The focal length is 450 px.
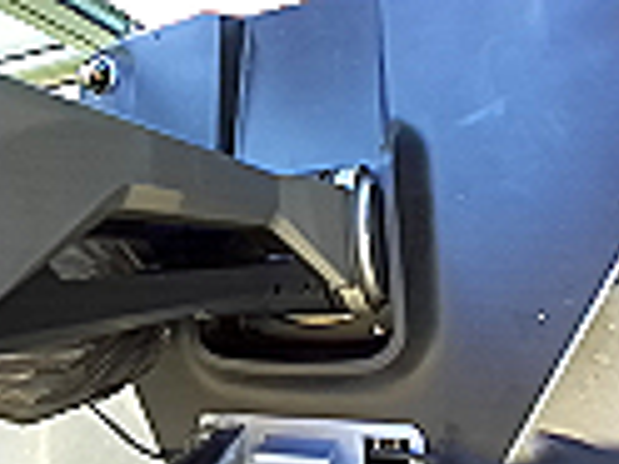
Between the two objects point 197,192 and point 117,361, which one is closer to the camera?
point 197,192

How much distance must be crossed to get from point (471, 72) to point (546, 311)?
214 millimetres

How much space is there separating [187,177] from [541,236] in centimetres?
28.8

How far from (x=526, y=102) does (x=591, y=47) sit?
0.214ft

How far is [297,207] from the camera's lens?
27.8 cm

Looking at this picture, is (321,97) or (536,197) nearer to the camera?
(536,197)

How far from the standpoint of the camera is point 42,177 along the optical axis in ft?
0.42

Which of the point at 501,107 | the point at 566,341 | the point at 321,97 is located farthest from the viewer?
the point at 321,97

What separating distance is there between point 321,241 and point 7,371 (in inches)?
8.72

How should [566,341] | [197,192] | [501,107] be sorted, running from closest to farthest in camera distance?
[197,192] < [566,341] < [501,107]

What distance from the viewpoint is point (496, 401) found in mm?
344

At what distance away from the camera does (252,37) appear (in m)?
0.56

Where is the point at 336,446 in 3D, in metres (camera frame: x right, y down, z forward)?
(0.024, 0.183, 0.381)

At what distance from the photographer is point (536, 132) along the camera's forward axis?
366mm

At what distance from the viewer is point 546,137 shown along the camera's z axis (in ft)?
1.19

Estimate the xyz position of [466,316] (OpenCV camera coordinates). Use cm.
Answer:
(12.8, 6.9, 36.1)

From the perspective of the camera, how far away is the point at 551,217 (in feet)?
1.15

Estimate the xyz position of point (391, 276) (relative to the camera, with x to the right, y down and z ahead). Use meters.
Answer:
(0.067, 0.036, 0.361)

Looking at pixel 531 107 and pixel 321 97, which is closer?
pixel 531 107

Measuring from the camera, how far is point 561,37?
370mm

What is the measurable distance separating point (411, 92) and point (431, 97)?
0.77 inches

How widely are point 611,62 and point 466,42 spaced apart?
0.12m

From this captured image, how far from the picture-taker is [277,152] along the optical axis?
0.50 metres
